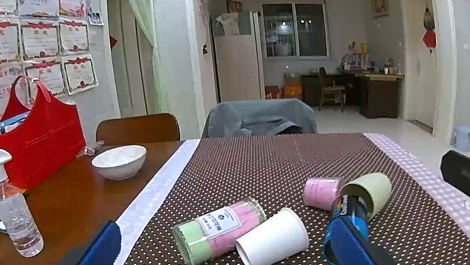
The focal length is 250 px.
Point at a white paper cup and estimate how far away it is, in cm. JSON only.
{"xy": [272, 245], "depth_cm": 31.6}
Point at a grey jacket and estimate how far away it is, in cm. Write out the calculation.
Location: (260, 118)
Endpoints: (205, 120), (314, 114)
Apparent size = sqrt((314 - 205)**2 + (120 - 114)**2) = 109 px
True size ~ 49.5 cm
Distance = focal length * true size / apparent size = 250 * 49.5 / 109 = 113.5 cm
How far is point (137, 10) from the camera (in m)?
1.81
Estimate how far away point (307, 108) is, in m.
1.08
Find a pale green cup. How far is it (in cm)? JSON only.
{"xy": [367, 192], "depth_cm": 35.9}
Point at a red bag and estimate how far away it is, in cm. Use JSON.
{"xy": [36, 141], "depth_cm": 67.1}
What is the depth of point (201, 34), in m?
2.73
